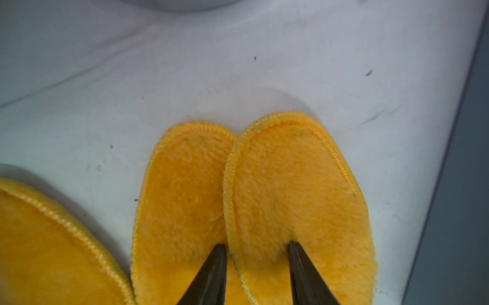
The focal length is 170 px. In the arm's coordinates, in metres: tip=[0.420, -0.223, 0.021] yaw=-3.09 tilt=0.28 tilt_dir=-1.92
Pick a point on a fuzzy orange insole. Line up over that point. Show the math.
Fuzzy orange insole: pixel (293, 194)
Where the gripper would land: (251, 249)
Offset right in the image ~ 0.022 m
Offset up in the image ~ 0.031 m
Image right, in the arm's axes = (cos(yaw), sin(yaw)) = (cos(-3.09), sin(-3.09)) = (-0.999, -0.052)
Image up, in the arm's axes = (-sin(yaw), cos(yaw)) = (0.052, -0.999)
Move = offset right * image right + offset up * image up = 0.022 * (-0.999, -0.052) + 0.031 * (0.052, -0.999) = (-0.020, -0.032) m
Target = tip + move = (0.420, -0.223) + (-0.020, -0.032) = (0.400, -0.255) m
Length of the move = sqrt((-0.020)**2 + (-0.032)**2) = 0.038 m
Lined up before the move (within 0.02 m)? 0.038 >= 0.02, so no
